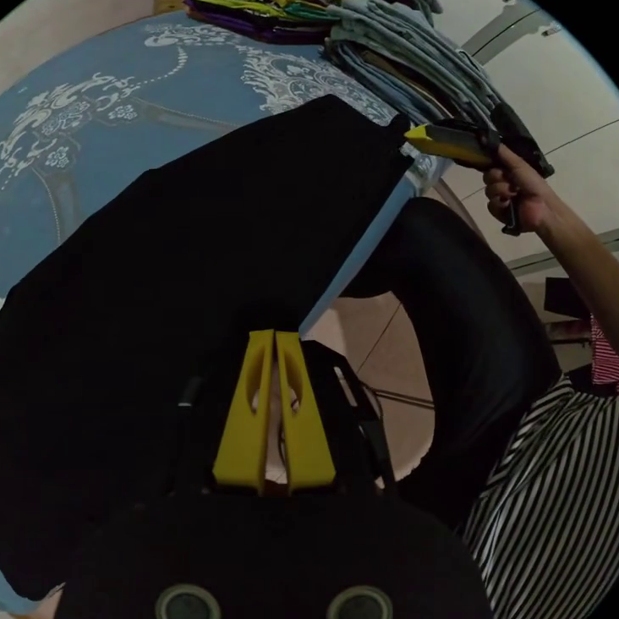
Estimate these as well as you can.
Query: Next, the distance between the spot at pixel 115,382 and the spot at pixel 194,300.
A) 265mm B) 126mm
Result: B
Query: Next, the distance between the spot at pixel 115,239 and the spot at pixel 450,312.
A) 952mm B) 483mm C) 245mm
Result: B
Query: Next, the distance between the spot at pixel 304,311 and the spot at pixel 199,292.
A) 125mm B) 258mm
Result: A
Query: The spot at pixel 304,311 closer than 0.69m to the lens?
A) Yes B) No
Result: A
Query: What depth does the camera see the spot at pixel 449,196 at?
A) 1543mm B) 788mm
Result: A
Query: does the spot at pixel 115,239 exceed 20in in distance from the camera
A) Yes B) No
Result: B
